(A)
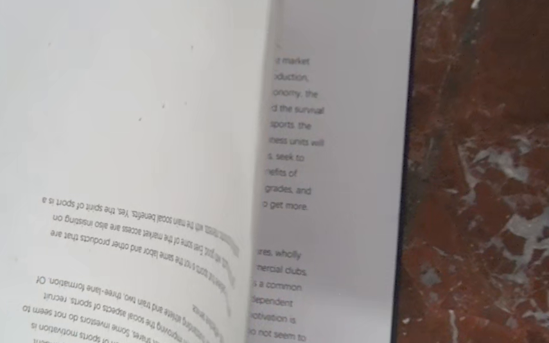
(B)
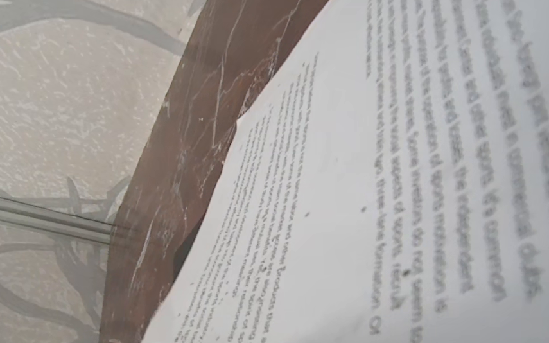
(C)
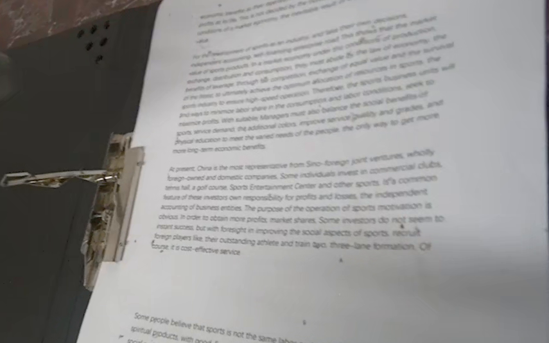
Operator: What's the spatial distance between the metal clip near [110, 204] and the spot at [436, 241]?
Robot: approx. 7.2 inches
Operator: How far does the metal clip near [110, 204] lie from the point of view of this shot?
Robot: approx. 10.2 inches
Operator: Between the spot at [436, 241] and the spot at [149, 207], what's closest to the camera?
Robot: the spot at [436, 241]
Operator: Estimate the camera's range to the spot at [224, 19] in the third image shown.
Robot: approx. 11.3 inches
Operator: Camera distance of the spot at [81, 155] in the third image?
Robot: approx. 11.5 inches
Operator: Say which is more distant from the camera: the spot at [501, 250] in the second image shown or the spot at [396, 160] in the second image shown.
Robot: the spot at [396, 160] in the second image shown
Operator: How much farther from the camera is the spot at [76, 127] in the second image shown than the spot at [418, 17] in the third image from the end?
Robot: 16.7 inches
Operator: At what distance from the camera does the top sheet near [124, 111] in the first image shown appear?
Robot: approx. 7.5 inches
